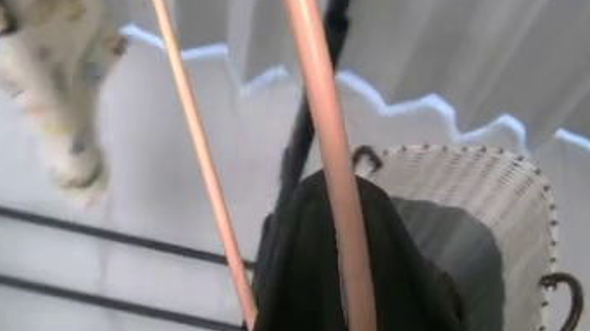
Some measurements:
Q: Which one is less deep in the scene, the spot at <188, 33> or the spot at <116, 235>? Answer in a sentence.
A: The spot at <116, 235> sits closer.
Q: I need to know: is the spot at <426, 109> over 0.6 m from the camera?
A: yes
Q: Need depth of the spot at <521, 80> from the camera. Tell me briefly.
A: Roughly 1.33 m from the viewpoint.
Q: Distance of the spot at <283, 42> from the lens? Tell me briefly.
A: 1.35 m.
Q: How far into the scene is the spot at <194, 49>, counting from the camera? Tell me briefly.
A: About 1.41 m.
